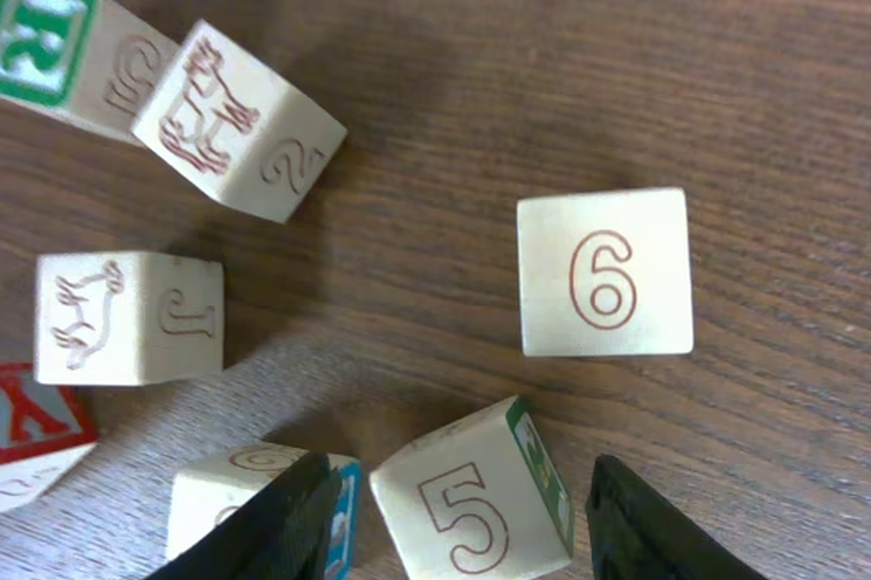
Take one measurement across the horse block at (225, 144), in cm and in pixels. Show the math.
Physical size ≈ 3.0 cm
Opposite edges: (196, 185), (277, 73)
Size in the image = sqrt((277 - 196)^2 + (185 - 73)^2) = 138 px
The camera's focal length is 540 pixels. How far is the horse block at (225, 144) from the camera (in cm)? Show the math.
Distance from the camera = focal length * physical size / size in the image = 540 * 3.0 / 138 = 11.7 cm
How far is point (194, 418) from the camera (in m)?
0.149
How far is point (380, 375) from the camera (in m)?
0.138
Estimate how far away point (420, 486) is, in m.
0.102
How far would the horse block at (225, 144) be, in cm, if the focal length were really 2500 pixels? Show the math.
Distance from the camera = focal length * physical size / size in the image = 2500 * 3.0 / 138 = 54.3 cm
